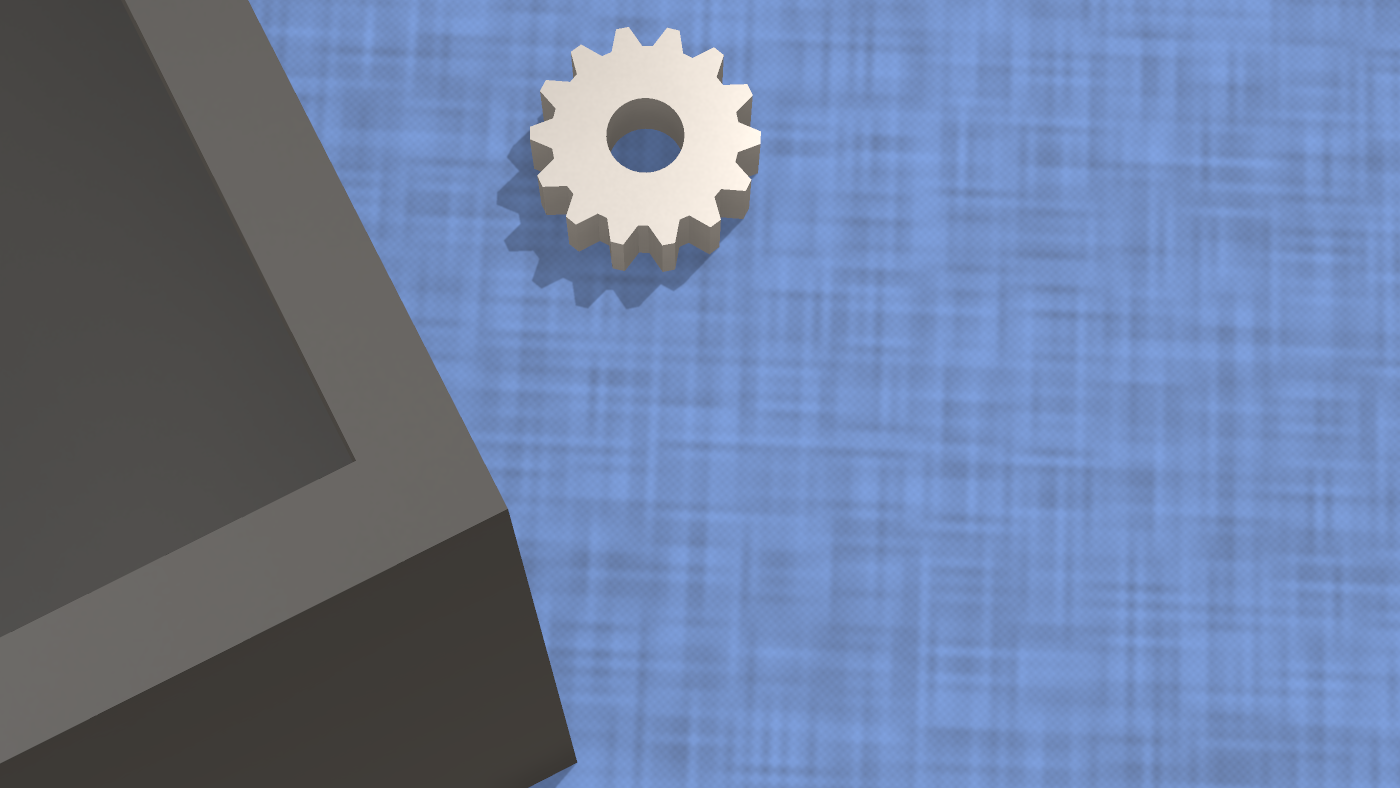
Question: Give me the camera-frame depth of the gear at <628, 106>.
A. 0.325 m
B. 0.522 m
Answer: B

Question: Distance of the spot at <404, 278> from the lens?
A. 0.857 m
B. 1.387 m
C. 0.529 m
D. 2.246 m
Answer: C

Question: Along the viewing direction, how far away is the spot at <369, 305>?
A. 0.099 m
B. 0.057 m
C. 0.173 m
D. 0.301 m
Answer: D

